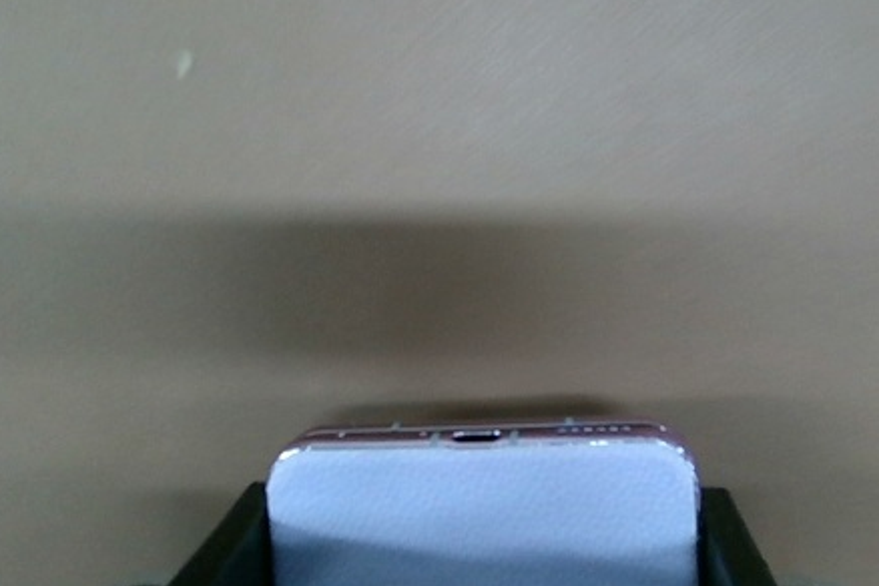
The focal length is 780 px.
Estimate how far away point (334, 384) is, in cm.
16.6
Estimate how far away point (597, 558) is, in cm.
12.9
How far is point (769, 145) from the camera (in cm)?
16.5
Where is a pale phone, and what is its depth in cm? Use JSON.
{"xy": [476, 554], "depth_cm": 13.0}
